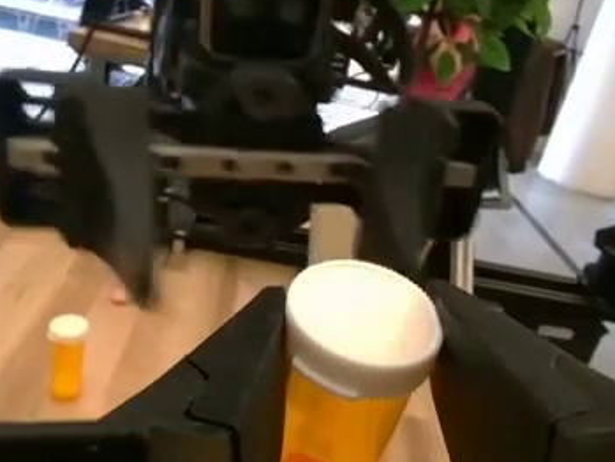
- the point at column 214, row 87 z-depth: 20.8 cm.
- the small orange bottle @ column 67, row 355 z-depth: 40.5 cm.
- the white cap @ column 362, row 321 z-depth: 9.5 cm.
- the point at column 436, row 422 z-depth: 49.4 cm.
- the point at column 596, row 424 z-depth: 5.9 cm.
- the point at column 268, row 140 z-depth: 21.5 cm.
